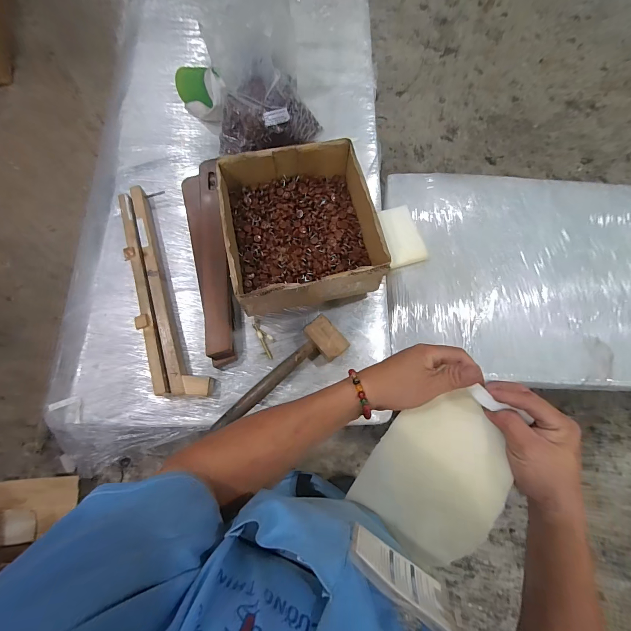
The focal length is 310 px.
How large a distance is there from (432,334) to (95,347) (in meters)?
0.704

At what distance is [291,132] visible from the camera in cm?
73.3

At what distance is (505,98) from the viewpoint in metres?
1.777

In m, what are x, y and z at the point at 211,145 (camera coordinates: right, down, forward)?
(-0.270, -0.439, 0.815)

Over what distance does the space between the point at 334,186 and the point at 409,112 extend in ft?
4.493

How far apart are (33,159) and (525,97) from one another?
2.579m

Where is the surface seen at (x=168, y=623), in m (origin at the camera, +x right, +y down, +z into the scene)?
(-0.068, 0.143, 0.146)

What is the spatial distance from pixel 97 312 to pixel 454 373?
2.305 feet

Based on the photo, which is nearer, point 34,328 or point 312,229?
point 312,229

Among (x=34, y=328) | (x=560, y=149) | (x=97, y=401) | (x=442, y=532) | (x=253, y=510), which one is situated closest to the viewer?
(x=253, y=510)

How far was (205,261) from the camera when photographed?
0.644m

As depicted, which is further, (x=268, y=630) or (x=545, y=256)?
(x=545, y=256)

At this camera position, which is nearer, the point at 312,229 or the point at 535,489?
the point at 535,489

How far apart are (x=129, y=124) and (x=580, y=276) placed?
1.161 m

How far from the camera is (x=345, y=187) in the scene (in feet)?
2.409

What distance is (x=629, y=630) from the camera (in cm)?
106.9

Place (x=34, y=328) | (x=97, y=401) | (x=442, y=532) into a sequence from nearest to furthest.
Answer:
(x=442, y=532) → (x=97, y=401) → (x=34, y=328)

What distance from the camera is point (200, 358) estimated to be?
645 millimetres

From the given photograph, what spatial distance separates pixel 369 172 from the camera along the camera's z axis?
80.8 centimetres

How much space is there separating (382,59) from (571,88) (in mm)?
1070

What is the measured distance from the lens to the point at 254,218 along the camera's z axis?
2.268ft

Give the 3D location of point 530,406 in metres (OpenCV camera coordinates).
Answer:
(0.219, 0.092, 0.321)

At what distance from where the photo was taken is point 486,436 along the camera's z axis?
33.9 centimetres
